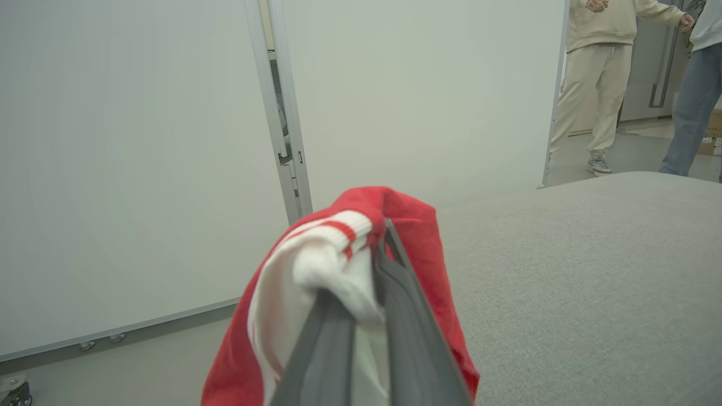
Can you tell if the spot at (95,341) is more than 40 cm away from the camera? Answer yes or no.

Yes

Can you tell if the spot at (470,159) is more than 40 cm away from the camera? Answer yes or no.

Yes

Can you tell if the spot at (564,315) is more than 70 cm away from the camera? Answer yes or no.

No

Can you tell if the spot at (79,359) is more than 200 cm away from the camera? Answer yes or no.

No

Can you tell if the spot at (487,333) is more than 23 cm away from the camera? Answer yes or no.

Yes

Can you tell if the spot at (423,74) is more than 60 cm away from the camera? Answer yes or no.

Yes

